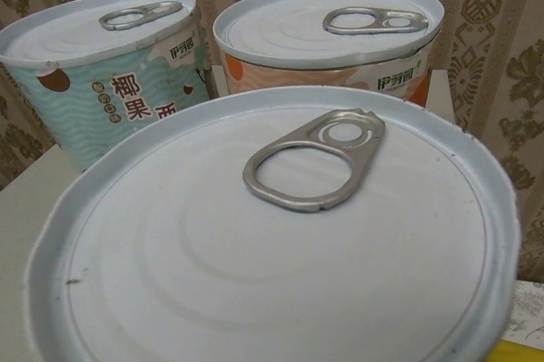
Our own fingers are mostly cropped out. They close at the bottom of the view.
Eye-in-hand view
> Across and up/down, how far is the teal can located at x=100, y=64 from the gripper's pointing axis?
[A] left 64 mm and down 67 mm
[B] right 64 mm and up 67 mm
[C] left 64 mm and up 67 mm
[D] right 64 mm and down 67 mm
[C]
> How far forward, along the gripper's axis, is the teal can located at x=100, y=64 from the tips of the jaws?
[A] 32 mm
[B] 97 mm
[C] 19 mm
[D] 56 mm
[D]
